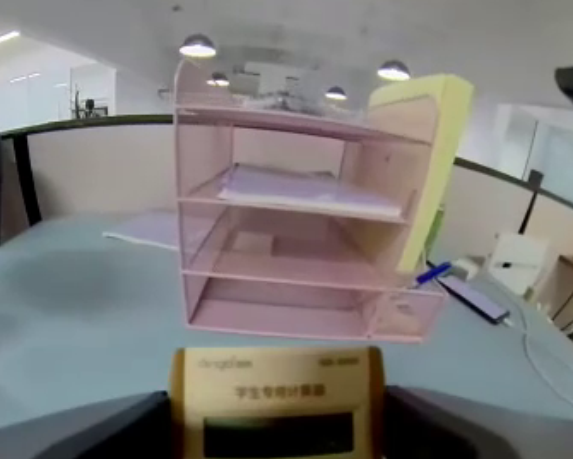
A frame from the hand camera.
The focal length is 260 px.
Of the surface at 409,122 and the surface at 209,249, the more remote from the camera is the surface at 209,249.
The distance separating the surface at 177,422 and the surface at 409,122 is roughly 32.1 centimetres.
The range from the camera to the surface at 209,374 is 9.2 centimetres.
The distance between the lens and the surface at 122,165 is 61.7 centimetres.
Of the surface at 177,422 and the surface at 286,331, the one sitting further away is the surface at 286,331.
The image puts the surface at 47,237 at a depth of 46.3 centimetres.
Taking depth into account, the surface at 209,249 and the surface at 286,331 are 14.1 centimetres apart.
